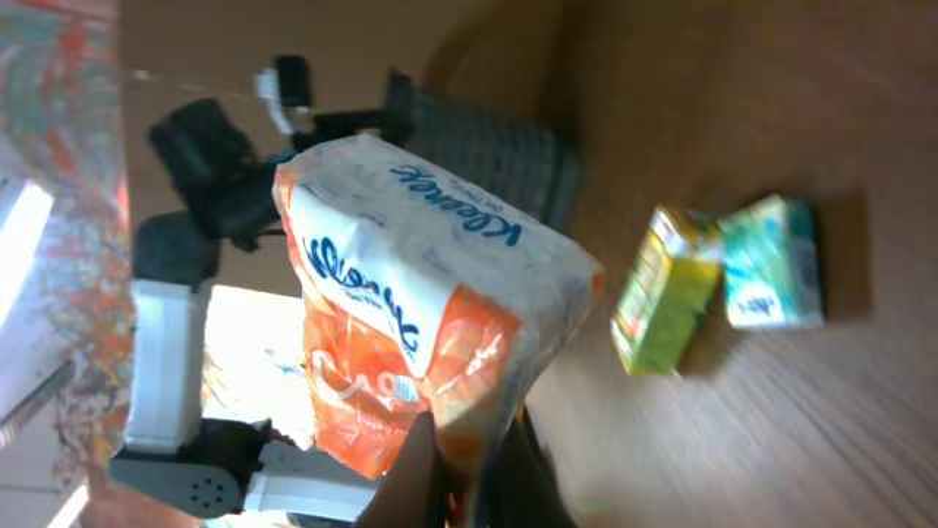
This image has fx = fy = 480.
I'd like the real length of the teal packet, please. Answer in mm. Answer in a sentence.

It comes to about 82 millimetres.

